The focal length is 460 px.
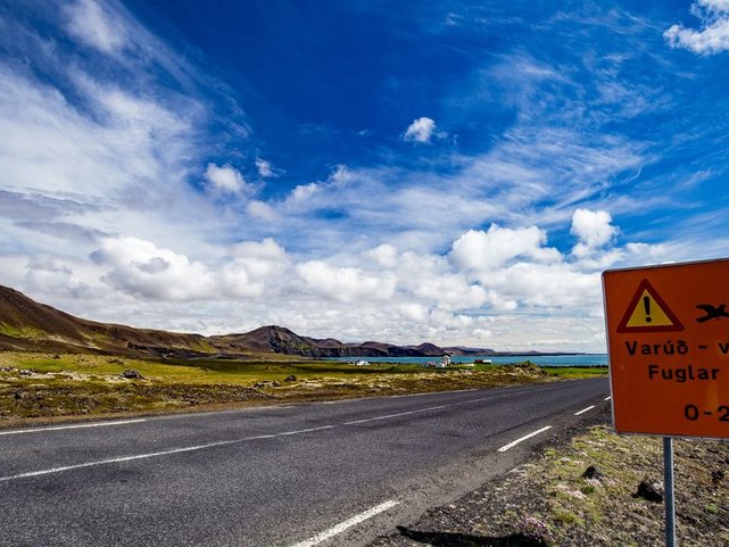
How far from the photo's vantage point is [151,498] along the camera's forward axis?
667 centimetres

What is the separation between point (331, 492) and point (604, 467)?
6.01 m

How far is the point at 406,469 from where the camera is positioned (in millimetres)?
8833

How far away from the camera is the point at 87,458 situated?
8.90 m

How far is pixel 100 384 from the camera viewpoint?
32480 millimetres

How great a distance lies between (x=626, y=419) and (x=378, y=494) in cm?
405

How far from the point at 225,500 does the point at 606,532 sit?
5.20m

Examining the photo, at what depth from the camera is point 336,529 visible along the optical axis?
5.62 m

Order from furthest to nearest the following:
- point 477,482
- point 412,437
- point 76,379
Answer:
point 76,379 → point 412,437 → point 477,482

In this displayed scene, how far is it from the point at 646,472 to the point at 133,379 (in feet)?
136

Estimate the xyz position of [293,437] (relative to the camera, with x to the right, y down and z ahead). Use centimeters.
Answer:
(-177, 423, 1206)

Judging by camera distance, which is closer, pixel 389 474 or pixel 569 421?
pixel 389 474

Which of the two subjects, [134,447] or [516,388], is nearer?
[134,447]

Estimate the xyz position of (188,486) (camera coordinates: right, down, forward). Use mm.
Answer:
(-2680, 3280, 7325)

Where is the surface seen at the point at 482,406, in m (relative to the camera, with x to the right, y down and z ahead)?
(5.82, 6.50, 22.02)

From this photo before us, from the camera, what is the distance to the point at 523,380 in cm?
5919

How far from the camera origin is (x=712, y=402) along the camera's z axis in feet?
13.5

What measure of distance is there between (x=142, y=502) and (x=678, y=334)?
22.9 feet

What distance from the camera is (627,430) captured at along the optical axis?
4.49m

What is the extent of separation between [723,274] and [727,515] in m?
5.47

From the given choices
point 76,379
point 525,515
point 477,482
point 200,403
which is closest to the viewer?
point 525,515

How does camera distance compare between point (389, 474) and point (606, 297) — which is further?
point (389, 474)

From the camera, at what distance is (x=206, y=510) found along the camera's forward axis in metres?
6.24
